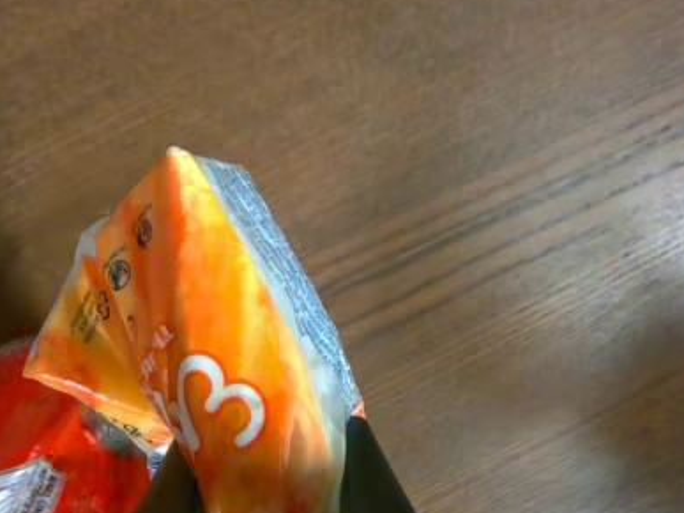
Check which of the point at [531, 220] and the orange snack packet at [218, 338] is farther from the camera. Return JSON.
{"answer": "point at [531, 220]"}
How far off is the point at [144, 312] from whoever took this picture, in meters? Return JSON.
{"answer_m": 0.086}
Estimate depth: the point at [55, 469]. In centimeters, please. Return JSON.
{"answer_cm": 14.7}
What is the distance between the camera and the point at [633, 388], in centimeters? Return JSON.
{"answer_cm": 23.2}
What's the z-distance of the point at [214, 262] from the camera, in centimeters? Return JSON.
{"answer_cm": 8.3}
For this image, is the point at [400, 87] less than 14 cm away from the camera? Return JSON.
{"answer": false}
